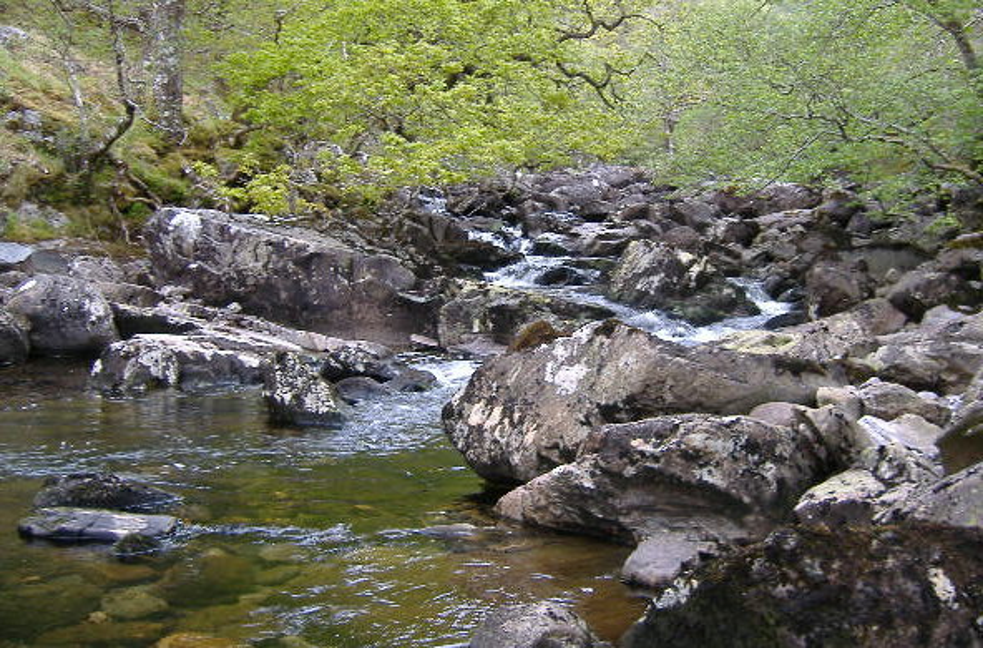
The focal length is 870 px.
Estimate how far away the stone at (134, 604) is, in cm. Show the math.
Endpoints: (101, 609), (164, 599)
Physical span ≈ 33.4 cm
Apparent span = √((164 - 101)² + (609 - 599)²) = 64 px
Depth = focal length × physical span / apparent span = 870 × 33.4 / 64 = 454.0 cm
